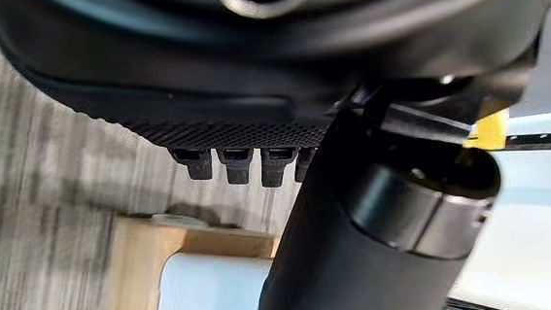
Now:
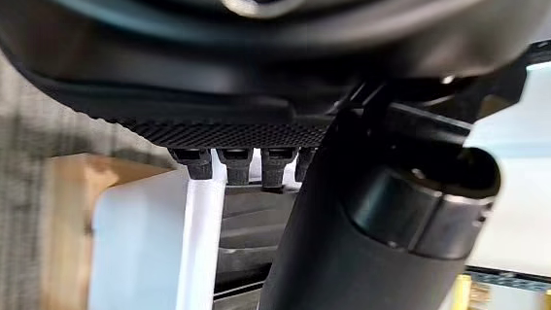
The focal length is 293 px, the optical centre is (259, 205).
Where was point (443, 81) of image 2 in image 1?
on the gripper
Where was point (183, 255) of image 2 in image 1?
out of view
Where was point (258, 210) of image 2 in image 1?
hidden
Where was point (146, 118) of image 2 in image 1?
on the gripper
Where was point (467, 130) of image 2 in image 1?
on the gripper
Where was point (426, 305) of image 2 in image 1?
on the gripper
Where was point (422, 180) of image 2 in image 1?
on the gripper
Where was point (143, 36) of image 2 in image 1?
on the gripper
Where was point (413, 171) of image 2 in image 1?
on the gripper
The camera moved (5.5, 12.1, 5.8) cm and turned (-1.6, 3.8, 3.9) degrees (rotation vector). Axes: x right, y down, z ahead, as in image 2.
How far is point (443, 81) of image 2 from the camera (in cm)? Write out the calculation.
Match in image 1: it moves with the camera, so can't triangulate
Depth: about 5.1 cm
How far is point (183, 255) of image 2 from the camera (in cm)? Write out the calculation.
Match in image 1: out of view, so can't triangulate
Depth: about 30.1 cm
